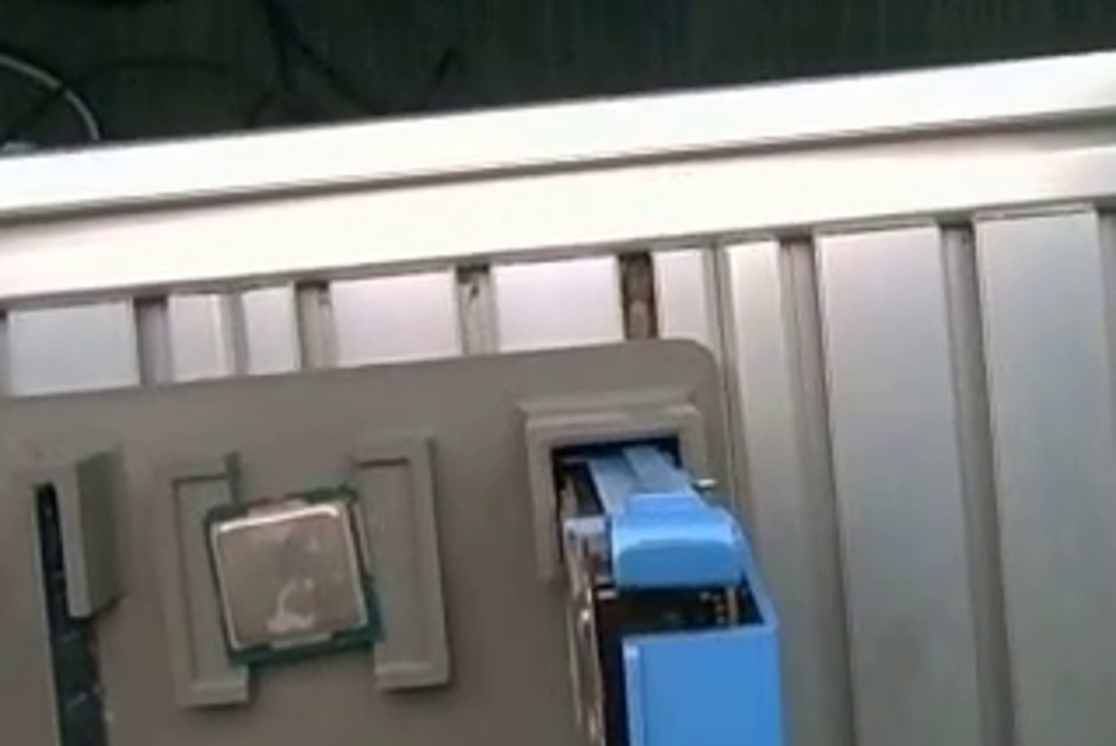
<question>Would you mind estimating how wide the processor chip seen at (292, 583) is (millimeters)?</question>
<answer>Roughly 36 mm.</answer>
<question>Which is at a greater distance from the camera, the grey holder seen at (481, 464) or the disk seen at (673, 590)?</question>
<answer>The grey holder.</answer>
